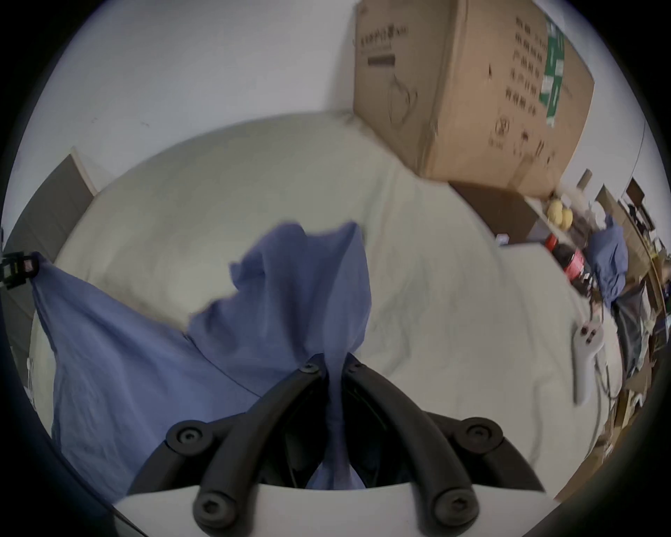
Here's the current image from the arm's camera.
the point at [294, 312] observed depth (mm): 158
farther from camera (the point at [173, 362] vs the point at [481, 315]): point at [481, 315]
more distant of the point at [322, 173] / the point at [215, 326]: point at [322, 173]
